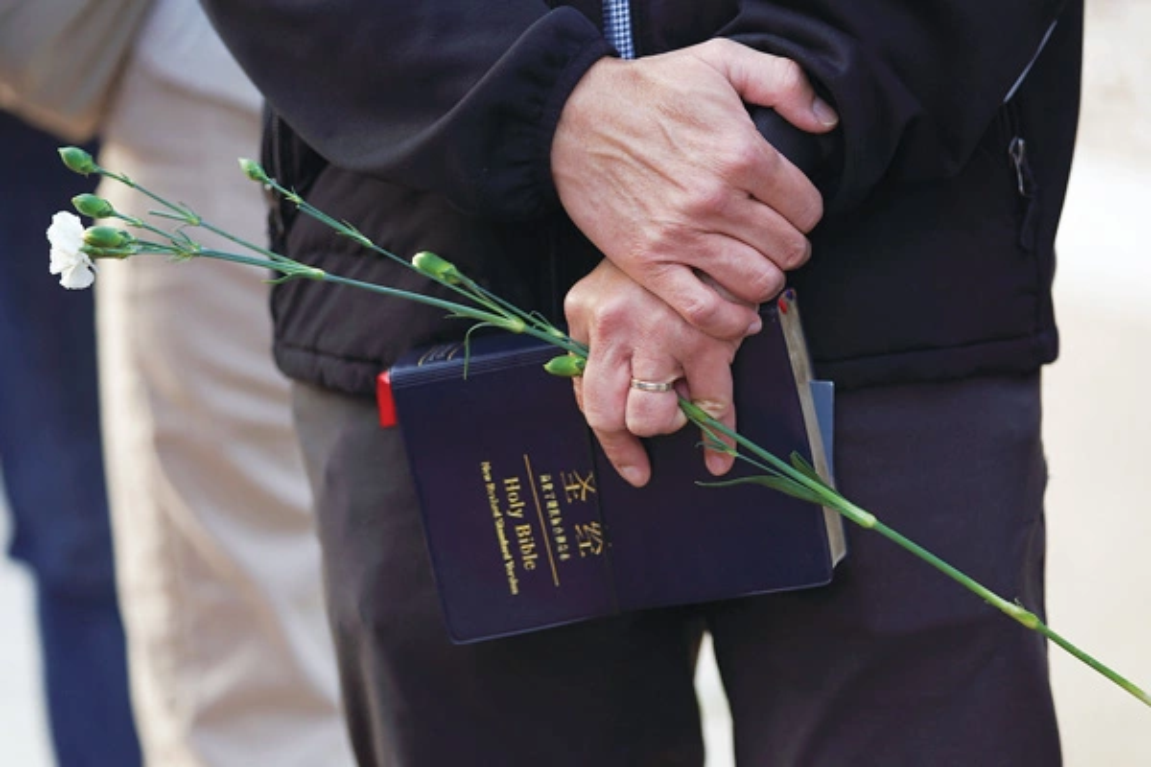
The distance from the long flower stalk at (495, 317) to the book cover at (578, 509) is 17 cm.
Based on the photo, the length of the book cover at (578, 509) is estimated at 20 cm.
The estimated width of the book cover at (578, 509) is 12 cm.
